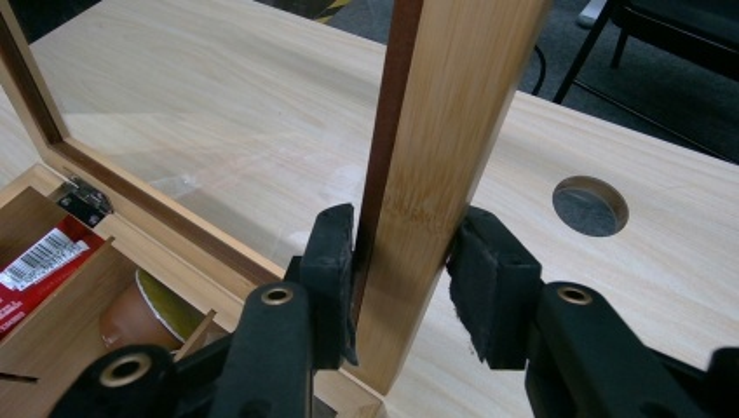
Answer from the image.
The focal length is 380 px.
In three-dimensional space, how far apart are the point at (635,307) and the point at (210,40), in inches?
17 inches

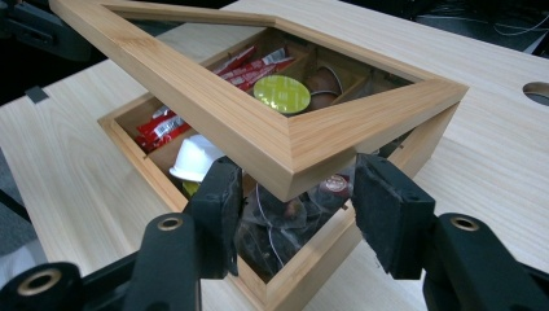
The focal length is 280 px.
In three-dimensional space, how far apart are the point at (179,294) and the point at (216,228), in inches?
1 inch

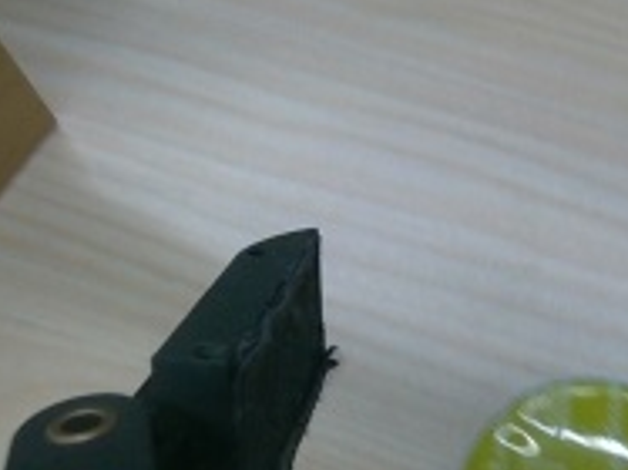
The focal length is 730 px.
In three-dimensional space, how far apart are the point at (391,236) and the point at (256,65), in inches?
3 inches

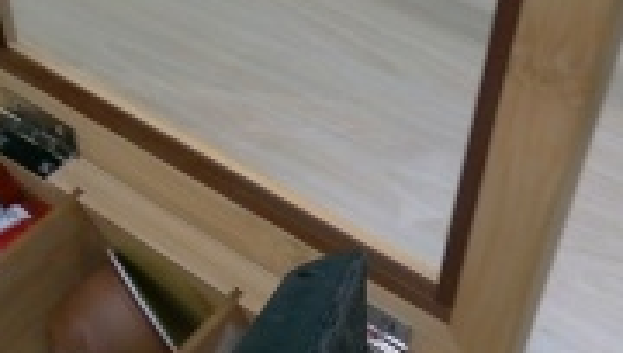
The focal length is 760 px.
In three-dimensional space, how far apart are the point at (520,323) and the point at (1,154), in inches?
8 inches

